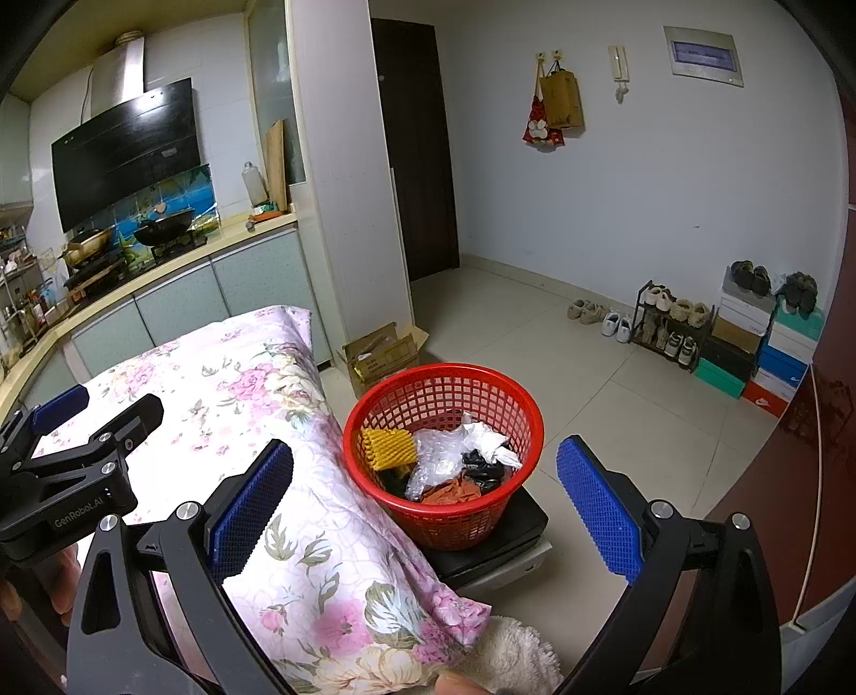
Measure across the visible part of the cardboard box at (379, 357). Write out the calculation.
Actual size ≈ 35.4 cm
Edges: (348, 373), (427, 333)
Size in the image = √((427 − 348)² + (373 − 333)²) = 89 px
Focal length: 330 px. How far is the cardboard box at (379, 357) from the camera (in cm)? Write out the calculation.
Depth = focal length × actual size ÷ size in the image = 330 × 35.4 ÷ 89 = 131.3 cm
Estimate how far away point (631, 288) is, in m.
1.58
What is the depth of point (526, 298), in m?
2.01
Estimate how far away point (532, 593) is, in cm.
65.9
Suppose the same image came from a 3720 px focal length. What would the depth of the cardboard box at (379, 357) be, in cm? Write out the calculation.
Depth = focal length × actual size ÷ size in the image = 3720 × 35.4 ÷ 89 = 1479.6 cm
